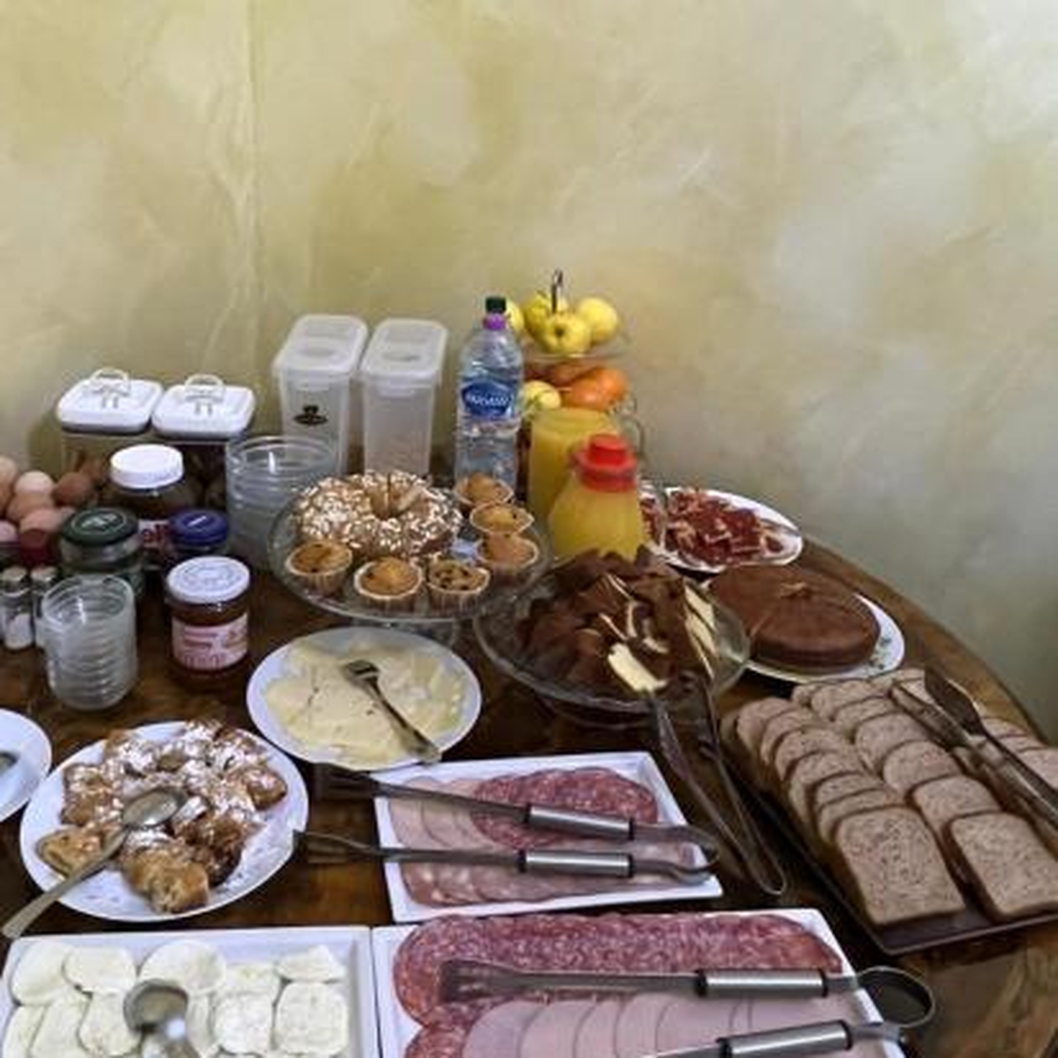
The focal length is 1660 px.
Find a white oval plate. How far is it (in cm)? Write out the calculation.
Position in the image: (111, 879)
Opposite edges: (21, 856), (306, 823)
Span in pixels = √((306 - 21)² + (856 - 823)²) = 287 px
Actual span ≈ 21.6 cm
Distance from the camera = focal length × actual span / span in pixels = 1660 × 21.6 / 287 = 124.9 cm
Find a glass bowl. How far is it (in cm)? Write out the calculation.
Position in the image: (576, 694)
Opposite edges: (484, 653), (743, 668)
Span in pixels = √((743 - 484)² + (668 - 653)²) = 259 px
Actual span ≈ 22.6 cm
Distance from the camera = focal length × actual span / span in pixels = 1660 × 22.6 / 259 = 144.8 cm
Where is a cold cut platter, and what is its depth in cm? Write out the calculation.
Position in the image: (620, 1033)
Opposite edges: (383, 1028), (902, 1054)
Span in pixels = √((902 - 383)² + (1054 - 1028)²) = 520 px
Actual span ≈ 35.1 cm
Distance from the camera = focal length × actual span / span in pixels = 1660 × 35.1 / 520 = 112.0 cm
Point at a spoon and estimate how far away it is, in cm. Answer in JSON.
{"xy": [175, 1041], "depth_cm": 109.7}
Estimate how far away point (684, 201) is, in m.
1.782
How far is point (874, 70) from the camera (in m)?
1.641
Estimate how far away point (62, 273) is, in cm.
167.2
